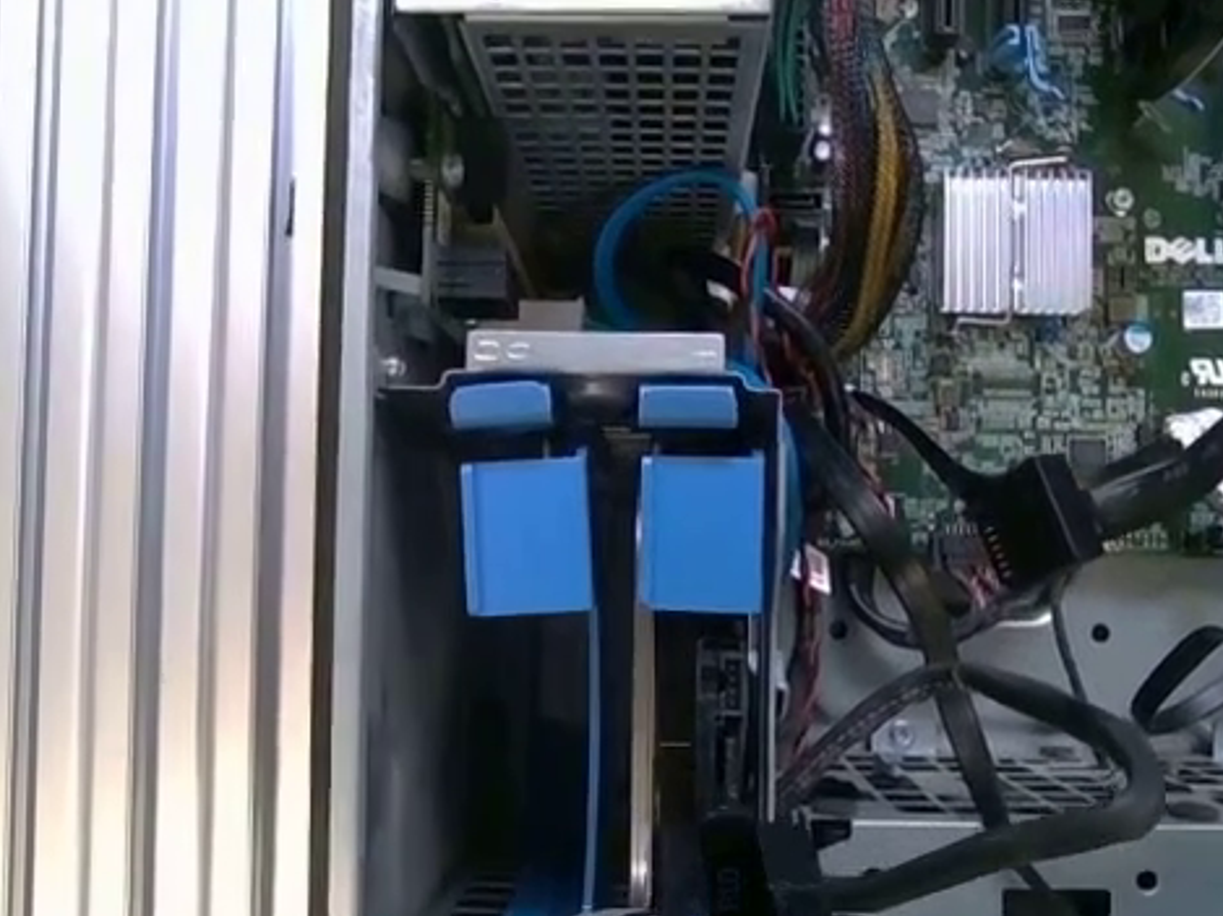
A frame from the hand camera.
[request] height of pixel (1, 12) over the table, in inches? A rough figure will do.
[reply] 0 in
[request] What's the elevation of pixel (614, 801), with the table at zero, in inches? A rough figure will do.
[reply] 5 in
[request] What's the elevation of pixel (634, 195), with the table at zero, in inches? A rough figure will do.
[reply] 4 in
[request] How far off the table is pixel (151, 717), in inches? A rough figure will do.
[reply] 0 in
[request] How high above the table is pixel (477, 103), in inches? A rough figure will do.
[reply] 5 in
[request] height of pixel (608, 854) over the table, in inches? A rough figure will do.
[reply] 5 in
